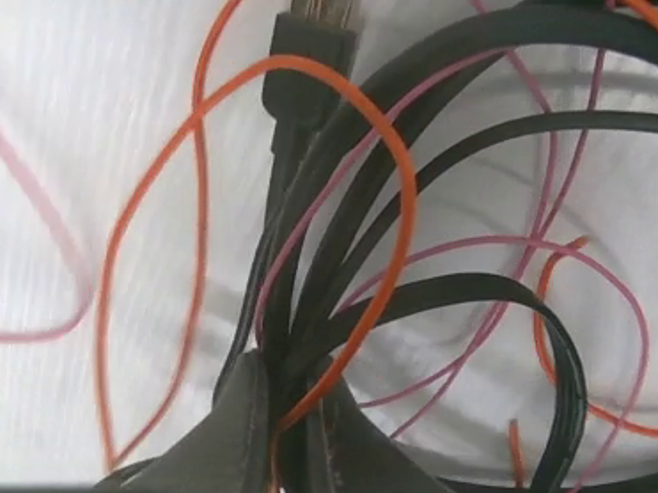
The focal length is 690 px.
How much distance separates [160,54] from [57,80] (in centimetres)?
2.7

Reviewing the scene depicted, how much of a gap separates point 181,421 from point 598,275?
0.389 ft

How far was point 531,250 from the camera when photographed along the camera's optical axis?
5.88 inches

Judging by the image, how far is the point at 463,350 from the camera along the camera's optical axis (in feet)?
0.540

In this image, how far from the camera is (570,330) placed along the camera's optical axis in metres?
0.157

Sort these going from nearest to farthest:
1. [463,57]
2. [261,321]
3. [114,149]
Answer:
[463,57] → [261,321] → [114,149]

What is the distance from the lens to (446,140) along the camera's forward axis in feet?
0.458

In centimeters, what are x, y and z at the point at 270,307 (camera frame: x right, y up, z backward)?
(-1.2, -1.2, -13.9)

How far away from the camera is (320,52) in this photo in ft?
0.442

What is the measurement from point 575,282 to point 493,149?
3.5 cm

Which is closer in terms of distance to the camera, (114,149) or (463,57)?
(463,57)

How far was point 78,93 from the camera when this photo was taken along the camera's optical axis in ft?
0.520

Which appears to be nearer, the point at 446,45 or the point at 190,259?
the point at 446,45

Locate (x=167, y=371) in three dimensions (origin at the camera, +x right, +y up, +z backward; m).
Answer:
(-0.045, -0.034, -0.188)

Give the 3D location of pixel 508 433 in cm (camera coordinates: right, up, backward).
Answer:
(4.5, -4.7, -17.3)

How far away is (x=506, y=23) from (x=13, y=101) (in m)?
0.113

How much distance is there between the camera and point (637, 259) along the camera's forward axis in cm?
14.6

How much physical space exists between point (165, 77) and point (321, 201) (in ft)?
0.161

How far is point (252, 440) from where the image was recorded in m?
0.093

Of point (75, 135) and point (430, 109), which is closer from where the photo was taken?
point (430, 109)

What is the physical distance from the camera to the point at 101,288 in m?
0.180

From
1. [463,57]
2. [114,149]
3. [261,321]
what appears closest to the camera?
[463,57]

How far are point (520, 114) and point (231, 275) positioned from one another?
3.08 inches
